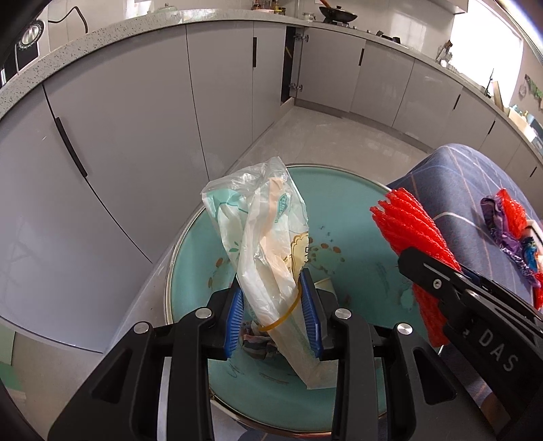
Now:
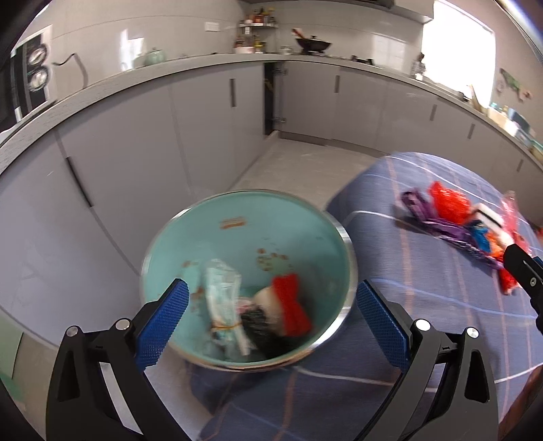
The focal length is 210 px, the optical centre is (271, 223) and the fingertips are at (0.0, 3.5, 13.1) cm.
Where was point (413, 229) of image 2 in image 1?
[488, 239]
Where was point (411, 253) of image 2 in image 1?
[492, 270]
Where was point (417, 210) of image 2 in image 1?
[499, 222]
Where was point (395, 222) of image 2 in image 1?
[477, 231]
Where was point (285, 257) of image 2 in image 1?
[337, 249]
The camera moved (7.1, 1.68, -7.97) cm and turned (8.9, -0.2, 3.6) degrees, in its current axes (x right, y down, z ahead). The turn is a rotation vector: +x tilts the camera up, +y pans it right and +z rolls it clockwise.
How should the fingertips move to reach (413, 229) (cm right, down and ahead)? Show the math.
Match in image 1: (488, 239)
Lens distortion: too large to triangulate
Depth by eye: about 20.8 cm
Right of the camera: about 16.9 cm
Down from the camera: about 0.7 cm
From the fingertips = (right, down, depth) - fingertips = (16.9, 0.7, 20.8) - (0.0, 3.5, 13.1) = (16.9, -2.8, 7.7) cm
Between the fingers? no
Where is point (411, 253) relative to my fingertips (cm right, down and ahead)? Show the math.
Match in image 1: (492, 270)
Lens distortion: too large to triangulate
Depth by eye: about 18.1 cm
Right of the camera: about 14.5 cm
Down from the camera: about 3.2 cm
From the fingertips = (right, down, depth) - fingertips = (14.5, 3.2, 18.1) - (0.0, 3.5, 13.1) = (14.5, -0.3, 5.0) cm
Between the fingers? no
